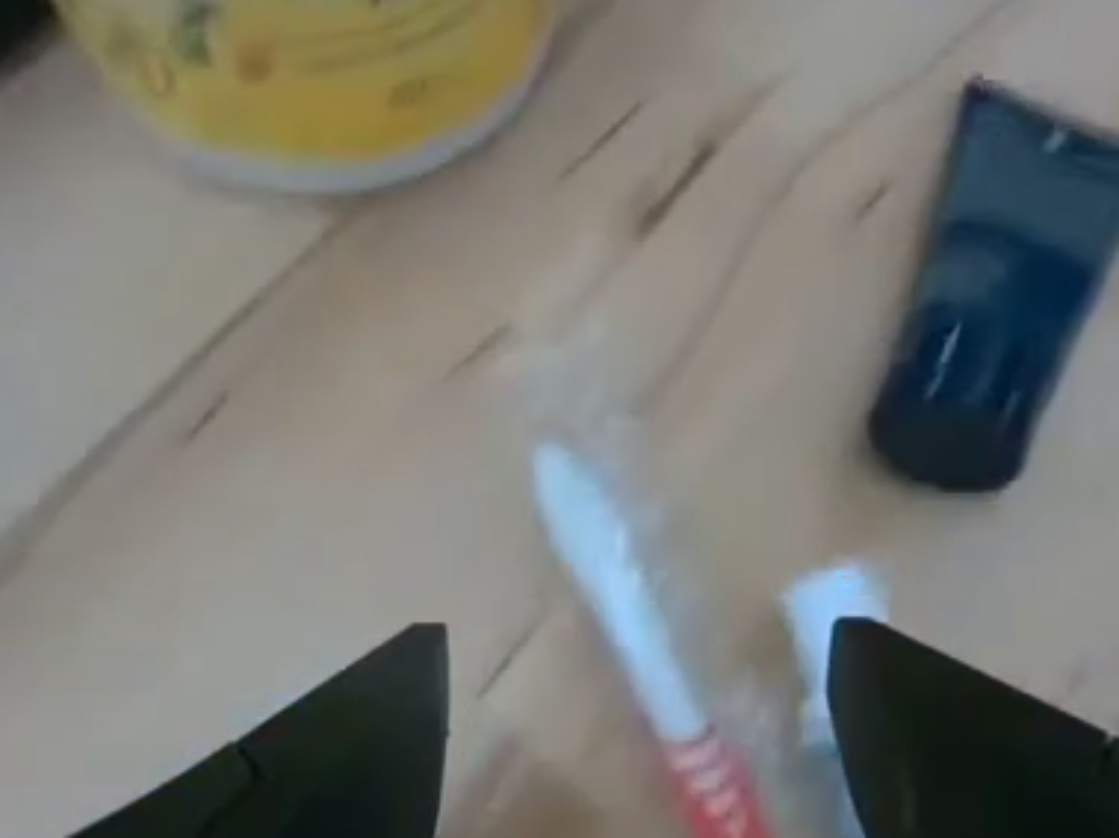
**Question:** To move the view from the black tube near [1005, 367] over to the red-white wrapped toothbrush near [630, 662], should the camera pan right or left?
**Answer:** Left.

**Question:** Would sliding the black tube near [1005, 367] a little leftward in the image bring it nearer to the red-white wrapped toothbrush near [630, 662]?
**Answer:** Yes.

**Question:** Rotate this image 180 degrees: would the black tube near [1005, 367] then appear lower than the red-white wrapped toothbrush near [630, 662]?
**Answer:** Yes.

